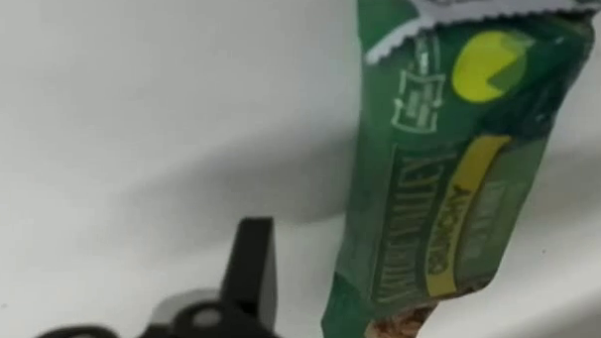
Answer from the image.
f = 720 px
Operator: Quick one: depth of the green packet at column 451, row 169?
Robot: about 148mm
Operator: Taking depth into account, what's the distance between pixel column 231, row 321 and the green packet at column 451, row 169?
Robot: about 60mm
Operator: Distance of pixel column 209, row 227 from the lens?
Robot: about 183mm
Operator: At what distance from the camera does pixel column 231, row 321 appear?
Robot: about 112mm
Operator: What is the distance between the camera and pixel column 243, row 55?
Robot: about 148mm
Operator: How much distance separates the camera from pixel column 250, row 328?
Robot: about 110mm
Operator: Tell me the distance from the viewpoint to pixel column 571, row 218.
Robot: about 217mm
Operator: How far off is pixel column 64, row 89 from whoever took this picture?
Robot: about 145mm
